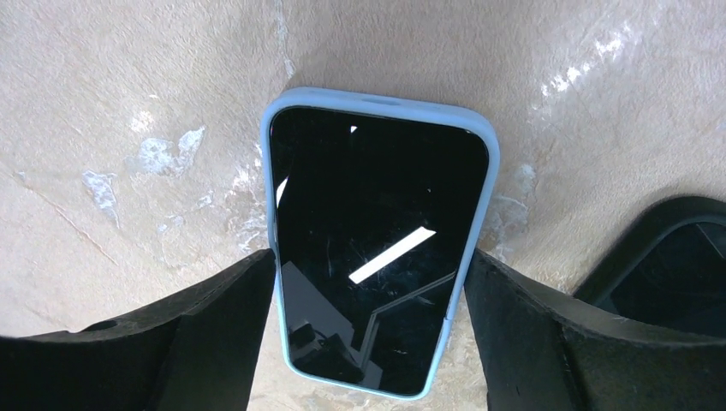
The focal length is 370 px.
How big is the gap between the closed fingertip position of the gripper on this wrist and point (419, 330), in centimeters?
3.6

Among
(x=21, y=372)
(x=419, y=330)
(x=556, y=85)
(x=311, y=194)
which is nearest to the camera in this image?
(x=21, y=372)

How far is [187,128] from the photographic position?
5.21 inches

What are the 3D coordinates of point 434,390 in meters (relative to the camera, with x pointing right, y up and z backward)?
(0.037, -0.103, -0.211)

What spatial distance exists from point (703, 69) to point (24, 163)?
240 mm

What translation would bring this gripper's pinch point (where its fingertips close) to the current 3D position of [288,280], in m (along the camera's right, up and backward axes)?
(-0.032, -0.003, -0.005)

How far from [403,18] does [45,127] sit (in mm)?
139

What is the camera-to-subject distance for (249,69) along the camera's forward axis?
117 millimetres

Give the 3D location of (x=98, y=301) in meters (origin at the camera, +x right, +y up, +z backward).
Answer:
(-0.149, -0.050, -0.201)

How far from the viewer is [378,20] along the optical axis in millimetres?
104

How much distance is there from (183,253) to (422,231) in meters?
0.11

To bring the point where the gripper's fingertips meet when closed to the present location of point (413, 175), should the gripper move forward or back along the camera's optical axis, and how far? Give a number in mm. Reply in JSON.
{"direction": "back", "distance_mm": 29}

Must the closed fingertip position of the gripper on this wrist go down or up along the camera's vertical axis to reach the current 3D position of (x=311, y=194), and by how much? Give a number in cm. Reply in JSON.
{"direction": "up", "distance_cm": 3.2}

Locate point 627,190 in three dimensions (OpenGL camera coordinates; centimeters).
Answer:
(8.8, 0.7, -12.5)

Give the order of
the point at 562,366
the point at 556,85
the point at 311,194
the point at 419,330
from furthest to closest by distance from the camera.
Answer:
the point at 419,330
the point at 311,194
the point at 556,85
the point at 562,366

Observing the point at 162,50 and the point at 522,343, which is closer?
the point at 522,343

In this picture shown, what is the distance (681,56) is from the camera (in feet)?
0.33

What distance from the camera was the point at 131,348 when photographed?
61 millimetres

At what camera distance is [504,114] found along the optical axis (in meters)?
0.12

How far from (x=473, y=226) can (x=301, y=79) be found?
74mm

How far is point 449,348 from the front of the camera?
7.36 inches

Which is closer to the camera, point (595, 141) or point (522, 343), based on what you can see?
point (522, 343)

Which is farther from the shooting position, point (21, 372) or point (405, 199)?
point (405, 199)

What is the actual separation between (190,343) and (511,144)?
4.22 inches

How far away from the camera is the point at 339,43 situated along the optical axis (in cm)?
10.9

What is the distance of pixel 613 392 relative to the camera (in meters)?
0.06

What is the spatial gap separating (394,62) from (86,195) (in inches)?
5.58
